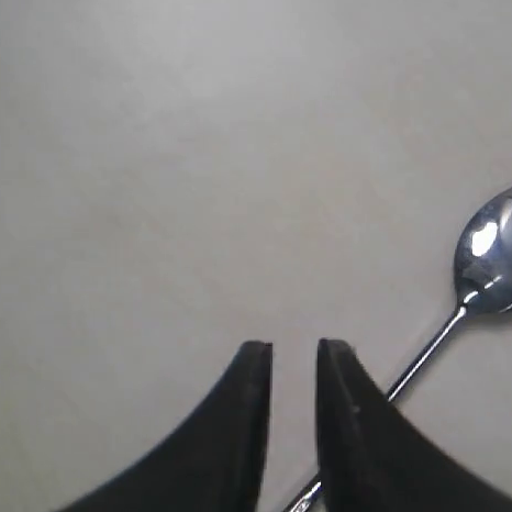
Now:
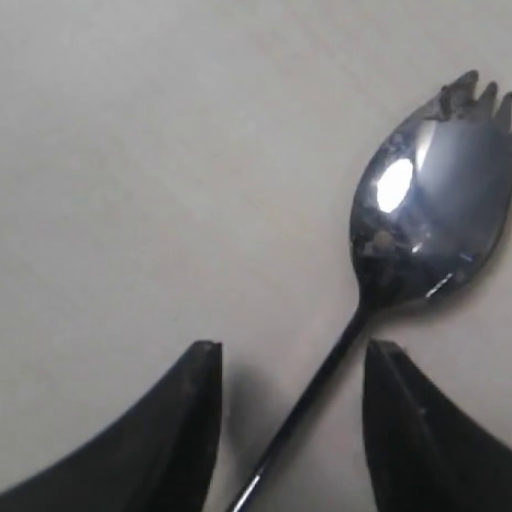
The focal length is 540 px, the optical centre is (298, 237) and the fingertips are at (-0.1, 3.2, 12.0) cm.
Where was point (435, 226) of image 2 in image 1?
[509, 267]
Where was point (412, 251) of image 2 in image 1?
[495, 279]
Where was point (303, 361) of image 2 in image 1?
[408, 348]
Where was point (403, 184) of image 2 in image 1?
[490, 237]
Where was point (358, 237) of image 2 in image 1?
[459, 265]
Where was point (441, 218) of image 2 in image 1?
out of view
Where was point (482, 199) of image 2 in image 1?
out of view
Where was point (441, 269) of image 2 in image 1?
[510, 297]
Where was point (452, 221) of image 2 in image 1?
out of view
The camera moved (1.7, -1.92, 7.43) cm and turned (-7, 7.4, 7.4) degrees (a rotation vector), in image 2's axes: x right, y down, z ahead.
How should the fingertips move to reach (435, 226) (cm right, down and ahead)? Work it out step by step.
In image 1: (509, 267)
Lens distortion: small
With the camera's turn undone = (509, 267) rotated by (7, -7.4, -7.4) degrees = (431, 179)
Shift in y = 179 - 226 = -47 px
Pixels from centre = 179 - 237 = -58 px
Depth = (focal length · move down - pixels from centre · move ahead) / shift = (540 · (-1.92) - (-58) · 7.43) / (-47) = (-1036.8 - (-430.94)) / (-47) = -605.86 / (-47) = 12.9 cm
Right of the camera = (x - centre x) · depth / focal length = (435 - 298) · 12.9 / 540 = 3.3 cm
Down from the camera = (y - centre y) · depth / focal length = (226 - 237) · 12.9 / 540 = -0.3 cm
Offset = (right, down, depth) - fingertips = (3.3, -0.3, 12.9) - (-0.1, 3.2, 12.0) = (3.4, -3.5, 0.9) cm
Between the fingers? no
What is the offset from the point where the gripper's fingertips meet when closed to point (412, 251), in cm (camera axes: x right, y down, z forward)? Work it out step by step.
In image 1: (495, 279)
Lens distortion: small
With the camera's turn undone = (495, 279) rotated by (7, -7.4, -7.4) degrees = (419, 192)
Shift in y = 192 - 251 = -59 px
Pixels from centre = 192 - 237 = -45 px
Depth = (focal length · move down - pixels from centre · move ahead) / shift = (540 · (-1.92) - (-45) · 7.43) / (-59) = (-1036.8 - (-334.35)) / (-59) = -702.45 / (-59) = 11.9 cm
Right of the camera = (x - centre x) · depth / focal length = (412 - 298) · 11.9 / 540 = 2.5 cm
Down from the camera = (y - centre y) · depth / focal length = (251 - 237) · 11.9 / 540 = 0.3 cm
Offset = (right, down, depth) - fingertips = (2.5, 0.3, 11.9) - (-0.1, 3.2, 12.0) = (2.6, -2.9, -0.1) cm
Between the fingers? no
